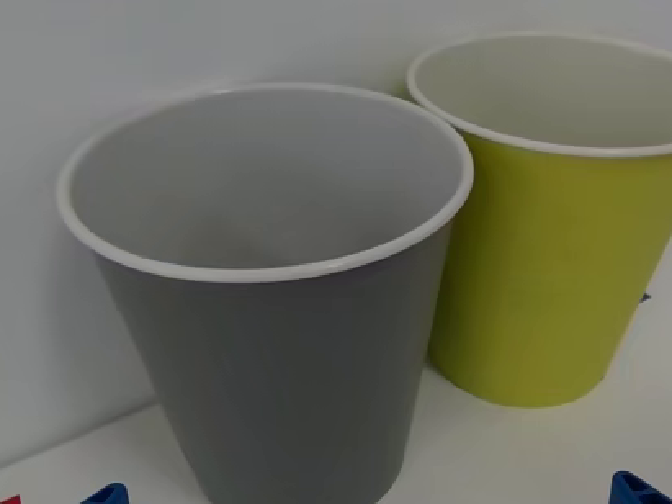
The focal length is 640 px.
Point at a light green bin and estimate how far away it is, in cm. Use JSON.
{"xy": [551, 264], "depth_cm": 40.2}
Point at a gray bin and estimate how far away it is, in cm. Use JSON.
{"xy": [296, 360], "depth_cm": 30.0}
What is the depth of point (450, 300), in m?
0.47
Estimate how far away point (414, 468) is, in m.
0.46
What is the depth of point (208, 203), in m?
0.43
